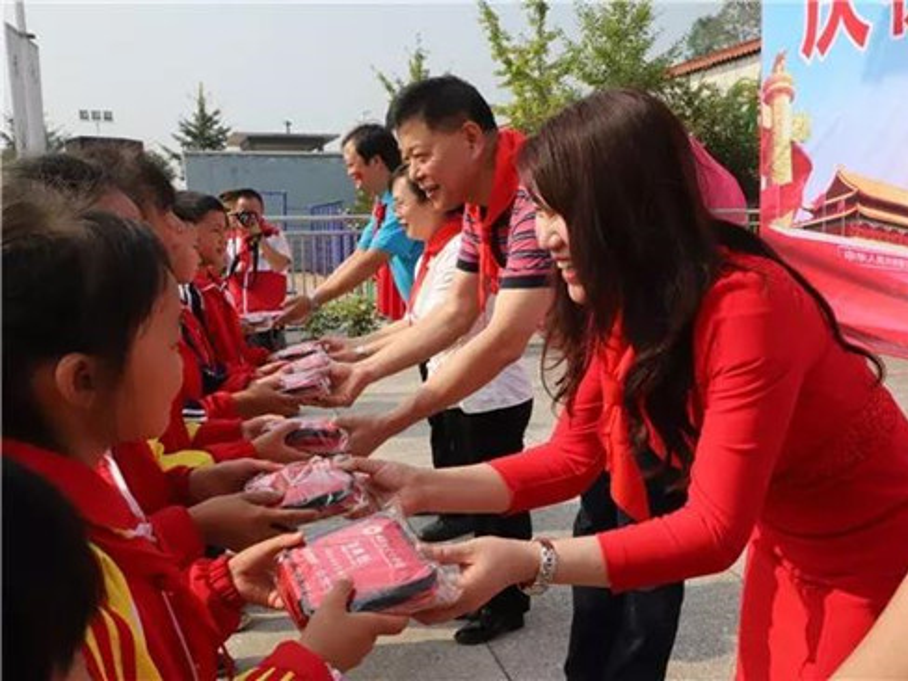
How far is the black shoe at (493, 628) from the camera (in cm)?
319.9
